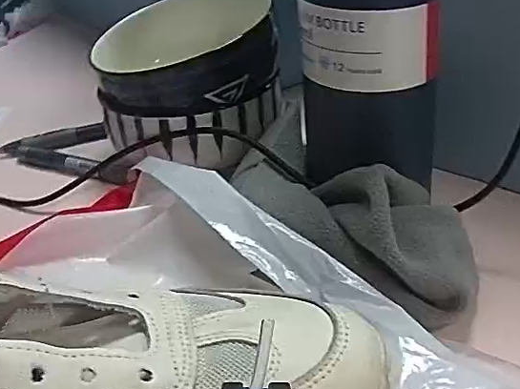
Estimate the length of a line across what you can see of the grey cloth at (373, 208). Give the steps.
Actual size ≈ 4.5 cm
Opposite edges: (337, 258), (399, 173)
Apparent size = √((399 - 337)² + (258 - 173)²) = 105 px
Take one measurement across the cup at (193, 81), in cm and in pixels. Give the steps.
Actual size ≈ 10.5 cm
Opposite edges: (99, 96), (277, 69)
Apparent size = √((277 - 99)² + (96 - 69)²) = 180 px
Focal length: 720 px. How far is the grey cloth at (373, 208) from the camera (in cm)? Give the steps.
Distance = focal length · actual size / apparent size = 720 · 4.5 / 105 = 30.9 cm
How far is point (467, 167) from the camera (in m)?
0.397
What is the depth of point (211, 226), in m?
0.320
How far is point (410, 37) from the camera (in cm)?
30.5
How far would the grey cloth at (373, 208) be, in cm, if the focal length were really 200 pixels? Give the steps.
Distance = focal length · actual size / apparent size = 200 · 4.5 / 105 = 8.6 cm
